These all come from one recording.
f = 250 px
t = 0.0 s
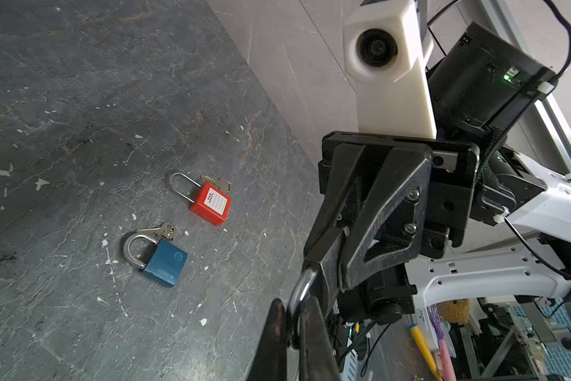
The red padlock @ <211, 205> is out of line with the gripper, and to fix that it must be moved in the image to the right.
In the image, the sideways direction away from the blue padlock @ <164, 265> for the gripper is right.
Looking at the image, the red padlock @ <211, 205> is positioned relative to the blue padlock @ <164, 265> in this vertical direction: up.
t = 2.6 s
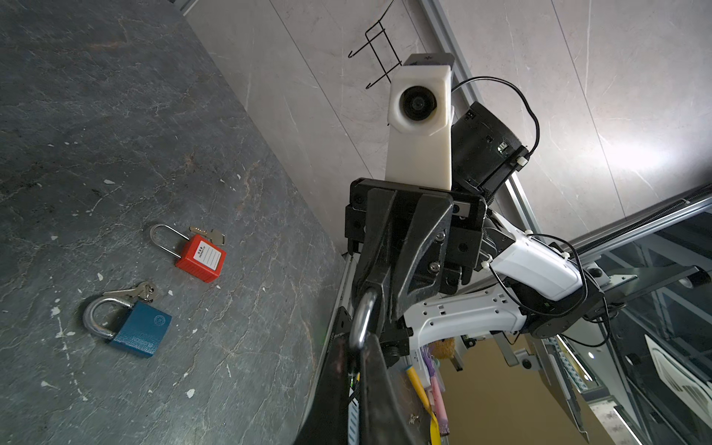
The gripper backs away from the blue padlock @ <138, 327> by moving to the right.
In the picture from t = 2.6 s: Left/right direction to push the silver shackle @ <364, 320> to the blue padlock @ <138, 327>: left.
